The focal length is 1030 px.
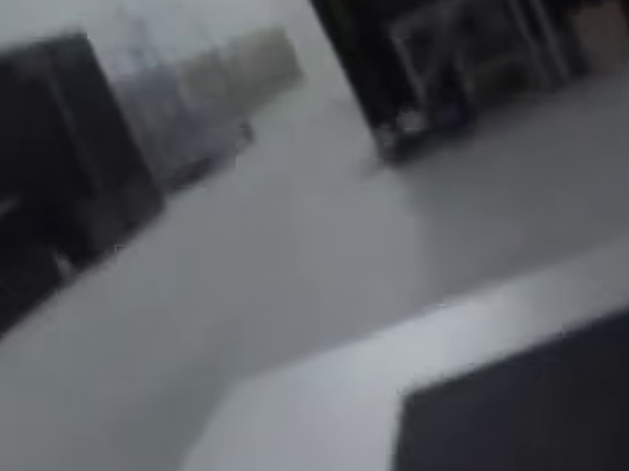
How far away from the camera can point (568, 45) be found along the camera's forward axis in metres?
6.183

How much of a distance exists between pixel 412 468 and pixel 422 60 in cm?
594.4

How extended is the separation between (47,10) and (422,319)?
655.7 cm

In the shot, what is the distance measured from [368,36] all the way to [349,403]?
586.1cm

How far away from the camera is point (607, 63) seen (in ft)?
19.967

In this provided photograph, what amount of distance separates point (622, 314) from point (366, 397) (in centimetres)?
26.0

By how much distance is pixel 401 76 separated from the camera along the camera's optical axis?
663.5 centimetres

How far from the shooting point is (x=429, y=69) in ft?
21.426

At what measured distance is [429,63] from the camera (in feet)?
21.398

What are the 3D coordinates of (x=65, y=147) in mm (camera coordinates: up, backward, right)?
(577, -6614, -1651)

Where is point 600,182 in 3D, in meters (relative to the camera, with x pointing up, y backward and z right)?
(0.210, -4.021, 1.155)

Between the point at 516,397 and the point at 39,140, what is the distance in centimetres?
609.2

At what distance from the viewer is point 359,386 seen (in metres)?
1.016

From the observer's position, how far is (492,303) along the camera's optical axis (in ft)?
3.548

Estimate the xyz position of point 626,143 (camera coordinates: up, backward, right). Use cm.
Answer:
(40.6, -440.3, 139.2)

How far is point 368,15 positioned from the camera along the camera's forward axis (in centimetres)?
661.8

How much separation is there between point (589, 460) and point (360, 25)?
618.2cm

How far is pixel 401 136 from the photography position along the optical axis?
6.733 m
